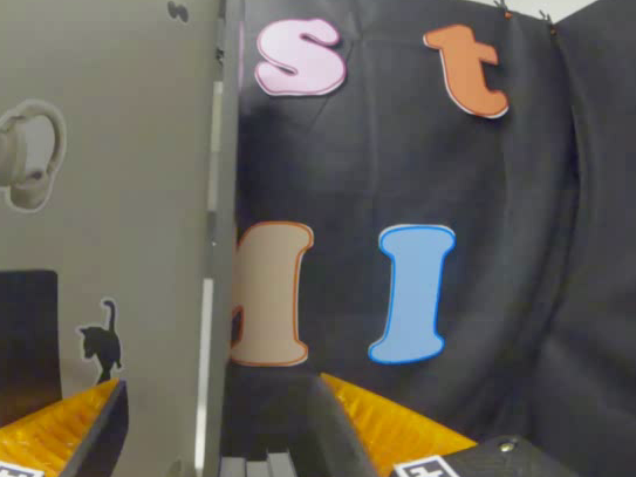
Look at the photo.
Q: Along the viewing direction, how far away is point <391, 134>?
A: About 72.0cm.
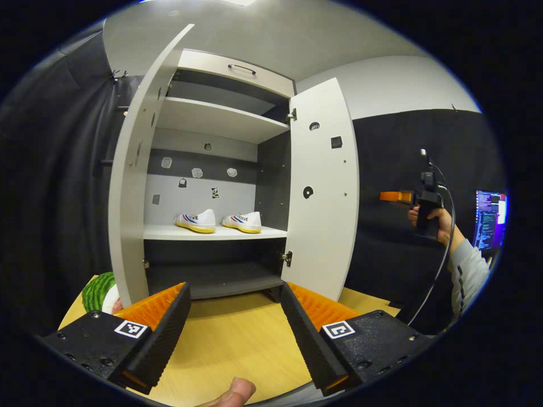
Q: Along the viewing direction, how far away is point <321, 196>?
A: About 47.8cm.
